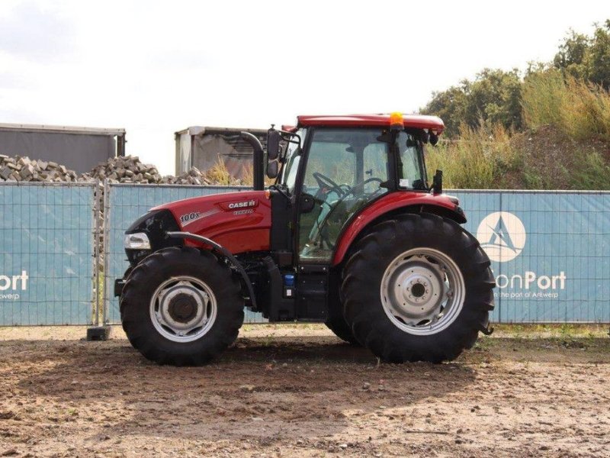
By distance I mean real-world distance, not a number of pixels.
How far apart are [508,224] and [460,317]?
382cm

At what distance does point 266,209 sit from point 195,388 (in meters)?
2.21

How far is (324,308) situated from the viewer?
8.85m

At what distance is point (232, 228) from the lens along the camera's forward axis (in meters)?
9.02

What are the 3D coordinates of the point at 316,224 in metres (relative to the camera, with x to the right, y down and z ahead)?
(0.12, -0.04, 8.90)

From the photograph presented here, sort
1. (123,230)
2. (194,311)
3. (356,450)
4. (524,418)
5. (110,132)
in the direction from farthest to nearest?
(110,132) > (123,230) > (194,311) > (524,418) > (356,450)

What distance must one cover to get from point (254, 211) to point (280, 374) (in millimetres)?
1698

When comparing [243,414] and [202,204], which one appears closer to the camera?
[243,414]

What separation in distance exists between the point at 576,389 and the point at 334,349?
10.4ft

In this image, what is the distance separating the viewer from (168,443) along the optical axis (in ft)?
18.9

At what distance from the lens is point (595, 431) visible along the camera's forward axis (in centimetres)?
627

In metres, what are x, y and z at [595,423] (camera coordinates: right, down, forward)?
(2.14, 1.43, 6.56)

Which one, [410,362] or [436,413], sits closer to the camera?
[436,413]

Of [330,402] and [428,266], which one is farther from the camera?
[428,266]

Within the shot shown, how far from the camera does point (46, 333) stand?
1219cm

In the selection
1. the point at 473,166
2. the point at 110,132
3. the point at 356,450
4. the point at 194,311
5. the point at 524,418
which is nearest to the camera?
the point at 356,450

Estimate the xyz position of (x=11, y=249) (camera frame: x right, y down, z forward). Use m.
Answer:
(-3.85, 0.28, 11.67)

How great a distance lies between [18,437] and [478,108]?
3866 cm

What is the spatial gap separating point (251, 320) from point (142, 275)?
3.68 metres

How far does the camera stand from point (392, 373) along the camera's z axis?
8.34m

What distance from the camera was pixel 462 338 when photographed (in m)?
8.79

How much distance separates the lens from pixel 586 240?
40.4 ft

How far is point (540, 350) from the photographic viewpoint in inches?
421
